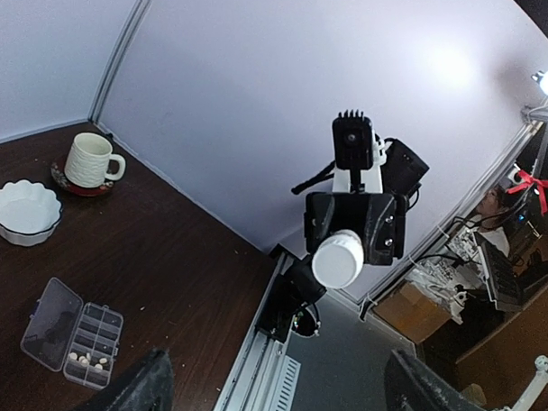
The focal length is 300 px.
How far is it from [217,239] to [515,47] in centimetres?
89.5

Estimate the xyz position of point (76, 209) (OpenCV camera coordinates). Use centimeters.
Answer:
(-40.1, 0.6, 52.7)

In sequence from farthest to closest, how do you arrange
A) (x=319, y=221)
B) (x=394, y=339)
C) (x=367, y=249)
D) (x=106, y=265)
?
1. (x=394, y=339)
2. (x=106, y=265)
3. (x=319, y=221)
4. (x=367, y=249)

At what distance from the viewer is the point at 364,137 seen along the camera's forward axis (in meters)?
0.254

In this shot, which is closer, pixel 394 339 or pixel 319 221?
pixel 319 221

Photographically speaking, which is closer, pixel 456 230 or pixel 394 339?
pixel 456 230

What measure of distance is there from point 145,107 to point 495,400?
9.778 feet

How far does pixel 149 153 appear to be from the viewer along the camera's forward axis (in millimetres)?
859

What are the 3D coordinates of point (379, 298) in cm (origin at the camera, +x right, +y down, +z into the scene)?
(30.4, 27.0, 81.7)

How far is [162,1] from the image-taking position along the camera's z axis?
688 mm

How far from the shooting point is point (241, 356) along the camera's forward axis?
49.8 centimetres

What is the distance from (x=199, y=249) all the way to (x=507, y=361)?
2.706 metres

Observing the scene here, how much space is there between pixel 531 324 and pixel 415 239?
2.291 m

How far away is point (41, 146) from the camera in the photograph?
1.909 feet

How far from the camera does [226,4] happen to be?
2.163 ft

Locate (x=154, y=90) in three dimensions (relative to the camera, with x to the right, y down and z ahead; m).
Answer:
(-0.343, -0.331, 0.786)

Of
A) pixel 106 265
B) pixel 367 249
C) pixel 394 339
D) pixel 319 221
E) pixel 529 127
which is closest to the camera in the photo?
pixel 367 249

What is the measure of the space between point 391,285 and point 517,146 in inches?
20.19

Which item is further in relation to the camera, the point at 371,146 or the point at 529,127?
the point at 529,127

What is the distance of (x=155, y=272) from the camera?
539mm

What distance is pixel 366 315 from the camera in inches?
32.20

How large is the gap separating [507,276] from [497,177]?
0.272 meters

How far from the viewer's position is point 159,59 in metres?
0.750
